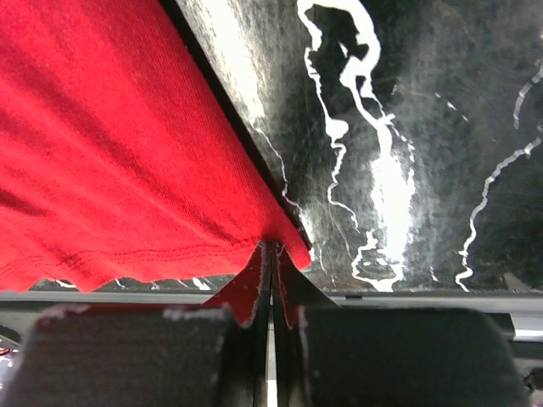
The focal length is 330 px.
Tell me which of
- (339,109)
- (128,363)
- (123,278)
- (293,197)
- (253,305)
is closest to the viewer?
(128,363)

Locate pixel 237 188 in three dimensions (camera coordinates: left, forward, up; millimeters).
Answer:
(14, 127, 7)

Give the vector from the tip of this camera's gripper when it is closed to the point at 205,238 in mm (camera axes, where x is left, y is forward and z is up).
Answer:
(29, 1, 5)

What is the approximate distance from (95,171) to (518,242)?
0.169 meters

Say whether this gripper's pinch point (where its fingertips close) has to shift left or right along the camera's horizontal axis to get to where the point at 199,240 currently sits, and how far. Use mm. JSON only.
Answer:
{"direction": "left", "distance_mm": 33}

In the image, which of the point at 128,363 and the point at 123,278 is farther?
the point at 123,278

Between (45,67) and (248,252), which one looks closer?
(45,67)

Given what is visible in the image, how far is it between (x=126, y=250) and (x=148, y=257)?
0.012 metres

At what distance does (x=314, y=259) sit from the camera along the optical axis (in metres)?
0.162

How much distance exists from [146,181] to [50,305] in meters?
0.222

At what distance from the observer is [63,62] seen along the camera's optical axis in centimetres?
9.9

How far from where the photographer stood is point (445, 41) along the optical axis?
0.270 feet

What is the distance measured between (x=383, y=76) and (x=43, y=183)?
14.0 cm

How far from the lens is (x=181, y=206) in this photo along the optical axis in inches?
5.40

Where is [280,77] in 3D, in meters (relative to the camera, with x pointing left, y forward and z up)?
(-0.002, 0.096, 0.038)

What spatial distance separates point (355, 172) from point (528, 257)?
3.33 inches

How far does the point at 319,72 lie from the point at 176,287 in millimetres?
163

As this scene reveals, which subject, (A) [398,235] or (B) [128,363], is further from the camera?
(A) [398,235]

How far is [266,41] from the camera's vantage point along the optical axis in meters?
0.090

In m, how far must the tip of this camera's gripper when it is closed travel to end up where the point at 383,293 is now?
0.070

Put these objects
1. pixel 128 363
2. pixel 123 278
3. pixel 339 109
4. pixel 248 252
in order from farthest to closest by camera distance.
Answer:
pixel 123 278 > pixel 248 252 > pixel 339 109 > pixel 128 363

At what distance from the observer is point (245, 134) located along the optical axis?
0.113m

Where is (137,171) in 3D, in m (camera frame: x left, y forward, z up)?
(0.052, 0.126, 0.014)

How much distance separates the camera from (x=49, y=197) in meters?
0.146

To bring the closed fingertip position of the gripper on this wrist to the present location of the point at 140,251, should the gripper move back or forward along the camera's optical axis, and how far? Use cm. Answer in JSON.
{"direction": "forward", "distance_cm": 1.9}

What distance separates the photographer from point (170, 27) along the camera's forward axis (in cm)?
8.9

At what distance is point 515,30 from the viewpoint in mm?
78
